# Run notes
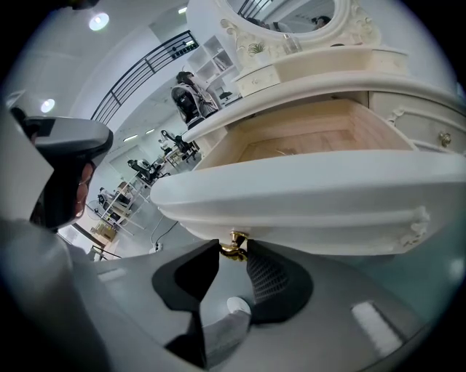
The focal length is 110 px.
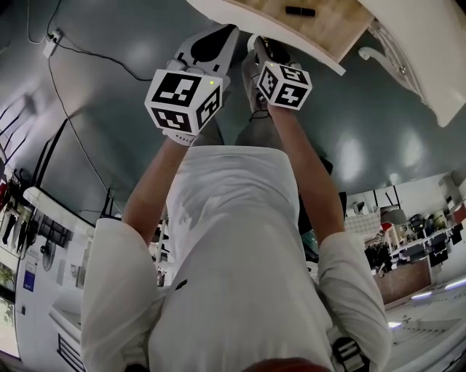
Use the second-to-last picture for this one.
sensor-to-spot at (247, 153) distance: 12 in
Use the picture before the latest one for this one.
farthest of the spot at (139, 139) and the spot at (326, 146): the spot at (139, 139)
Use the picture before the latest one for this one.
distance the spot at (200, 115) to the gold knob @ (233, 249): 54 in
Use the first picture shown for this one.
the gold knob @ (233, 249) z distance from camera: 4 in
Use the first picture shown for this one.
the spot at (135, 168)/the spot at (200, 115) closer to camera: the spot at (200, 115)
